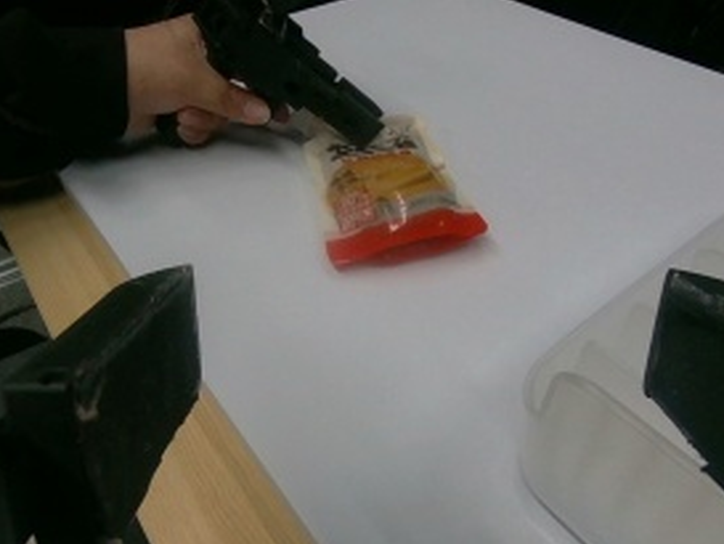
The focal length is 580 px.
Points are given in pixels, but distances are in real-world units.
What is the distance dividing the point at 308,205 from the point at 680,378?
0.988ft

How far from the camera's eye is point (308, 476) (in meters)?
0.236

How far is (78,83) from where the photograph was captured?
36.3 centimetres

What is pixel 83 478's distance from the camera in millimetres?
63

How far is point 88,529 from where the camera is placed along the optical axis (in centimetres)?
6.5

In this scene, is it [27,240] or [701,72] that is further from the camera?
[701,72]

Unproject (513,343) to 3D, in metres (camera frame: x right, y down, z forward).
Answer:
(0.074, 0.035, 0.284)

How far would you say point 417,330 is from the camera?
0.292 metres

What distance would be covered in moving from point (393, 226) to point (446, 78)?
0.755 feet

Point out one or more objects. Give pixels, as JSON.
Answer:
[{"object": "tray", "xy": [629, 407]}]

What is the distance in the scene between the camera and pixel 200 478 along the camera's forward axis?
0.254m

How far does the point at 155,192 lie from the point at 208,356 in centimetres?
15.2

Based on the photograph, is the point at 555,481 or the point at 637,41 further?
the point at 637,41

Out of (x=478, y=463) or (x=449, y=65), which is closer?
(x=478, y=463)

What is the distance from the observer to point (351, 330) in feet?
0.964

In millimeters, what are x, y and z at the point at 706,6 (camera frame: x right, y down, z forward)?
(1017, -783, 1683)

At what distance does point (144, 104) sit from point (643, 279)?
32.2cm

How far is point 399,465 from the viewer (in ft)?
0.785
